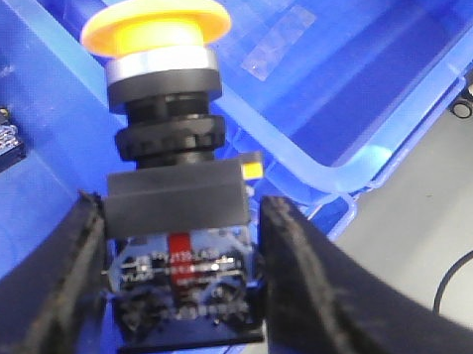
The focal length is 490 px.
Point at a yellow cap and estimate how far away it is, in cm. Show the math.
Location: (158, 21)
Edges: (81, 34), (227, 13)
Size in the image = sqrt((227 - 81)^2 + (34 - 13)^2) = 148 px
True size ≈ 3.6 cm
Depth = focal length * true size / size in the image = 490 * 3.6 / 148 = 11.9 cm
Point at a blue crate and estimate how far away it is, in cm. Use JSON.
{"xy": [361, 27], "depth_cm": 57.2}
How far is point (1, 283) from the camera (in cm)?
7.7
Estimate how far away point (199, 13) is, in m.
0.116
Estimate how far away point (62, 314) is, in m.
0.071
